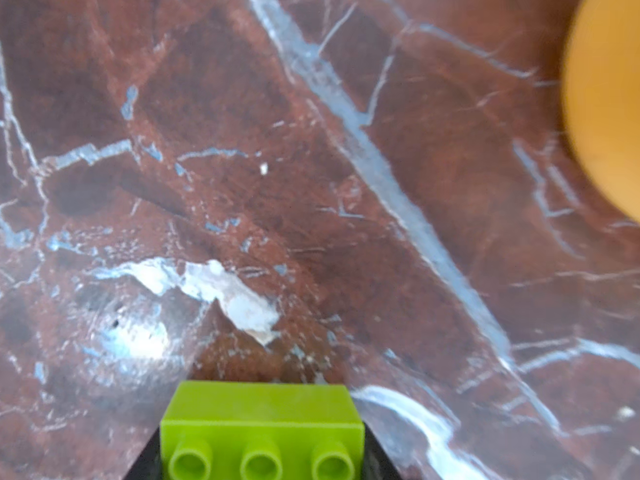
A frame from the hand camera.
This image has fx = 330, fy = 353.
**Figure out the depth difference between the surface at (269, 97) and the closer surface at (177, 477)**
~20mm

**Need depth of the green brick located at (260, 464) from the camera.**
~75mm

**is the surface at (529, 431) behind the surface at (13, 69) depth-wise**
Yes

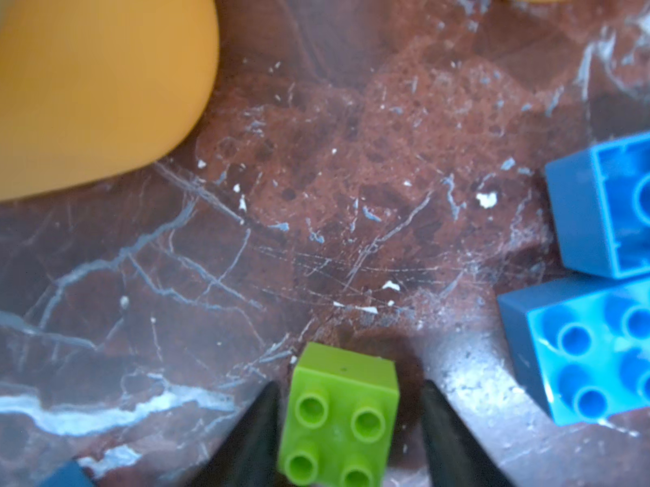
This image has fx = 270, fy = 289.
**Need depth of the lime green lego located at (341, 421) from the camera.**
~79mm

**is the surface at (121, 360) behind the surface at (470, 43) depth-wise**
Yes

